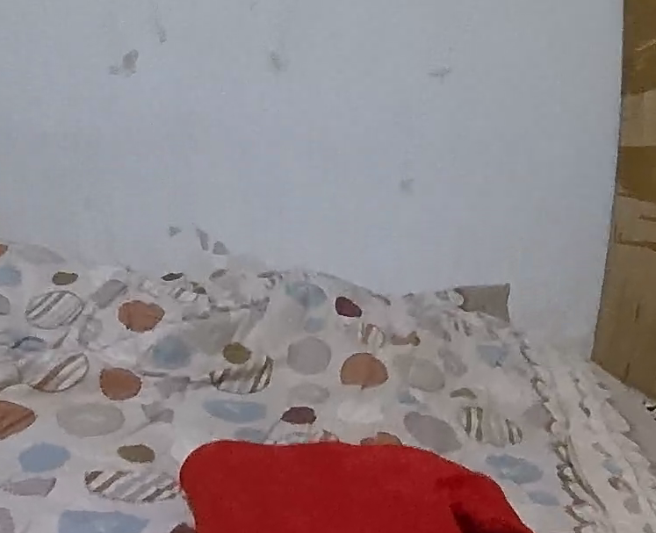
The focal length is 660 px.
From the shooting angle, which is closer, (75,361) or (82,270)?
(75,361)

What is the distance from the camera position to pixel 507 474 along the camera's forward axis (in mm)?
638

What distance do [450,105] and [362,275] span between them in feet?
1.73

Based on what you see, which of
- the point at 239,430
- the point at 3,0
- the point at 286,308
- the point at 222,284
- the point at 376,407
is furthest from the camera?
the point at 3,0

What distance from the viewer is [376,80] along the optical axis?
170.9cm

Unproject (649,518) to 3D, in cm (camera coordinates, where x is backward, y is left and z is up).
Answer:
(-53.9, -31.6, -22.4)

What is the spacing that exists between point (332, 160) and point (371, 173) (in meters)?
0.11

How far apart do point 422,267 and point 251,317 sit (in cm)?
96.7

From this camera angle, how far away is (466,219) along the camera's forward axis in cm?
175.4

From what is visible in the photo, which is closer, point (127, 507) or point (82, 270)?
point (127, 507)

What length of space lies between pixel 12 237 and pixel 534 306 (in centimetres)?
147.1

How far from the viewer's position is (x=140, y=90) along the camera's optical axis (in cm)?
166.9

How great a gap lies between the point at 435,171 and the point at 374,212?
0.655 ft

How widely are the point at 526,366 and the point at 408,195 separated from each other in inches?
35.54

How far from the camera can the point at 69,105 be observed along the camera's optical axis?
1659 mm

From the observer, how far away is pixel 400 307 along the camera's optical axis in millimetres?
1030

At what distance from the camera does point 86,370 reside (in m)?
0.69

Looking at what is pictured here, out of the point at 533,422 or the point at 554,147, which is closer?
the point at 533,422

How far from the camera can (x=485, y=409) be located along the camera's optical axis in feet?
2.54

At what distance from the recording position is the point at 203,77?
167.9 cm

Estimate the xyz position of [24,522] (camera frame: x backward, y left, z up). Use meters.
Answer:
(-0.417, 0.226, -0.182)

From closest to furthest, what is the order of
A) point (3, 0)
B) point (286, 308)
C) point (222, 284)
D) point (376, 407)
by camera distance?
point (376, 407) → point (286, 308) → point (222, 284) → point (3, 0)

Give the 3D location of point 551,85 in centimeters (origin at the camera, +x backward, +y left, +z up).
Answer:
(-173.5, -63.1, 53.5)
